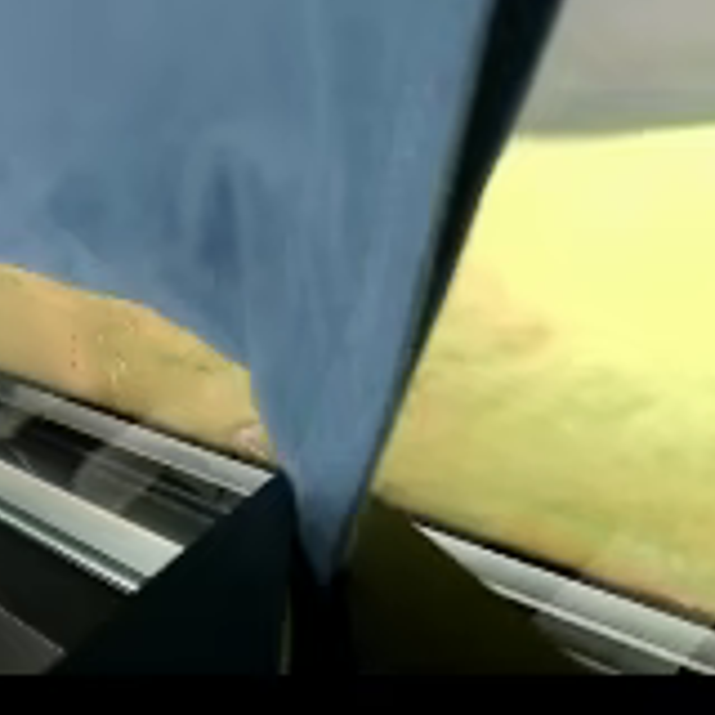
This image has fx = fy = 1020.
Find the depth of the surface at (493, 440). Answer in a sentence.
The camera sees the surface at (493, 440) at a depth of 9.9 inches.

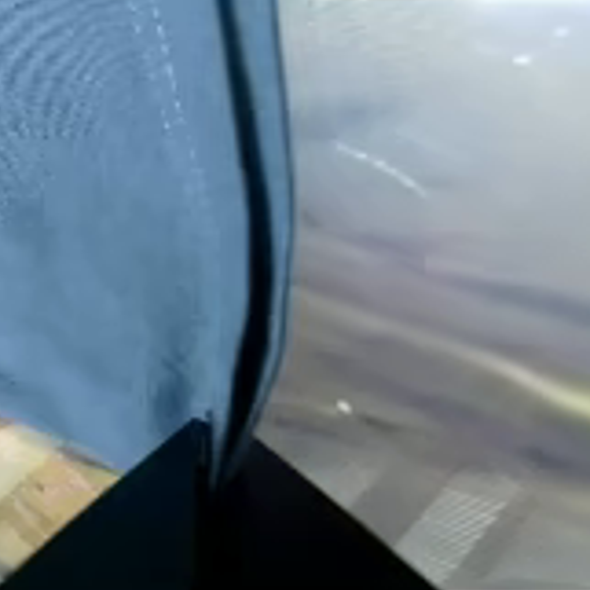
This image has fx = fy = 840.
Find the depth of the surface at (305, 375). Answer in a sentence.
The camera sees the surface at (305, 375) at a depth of 6.6 inches.

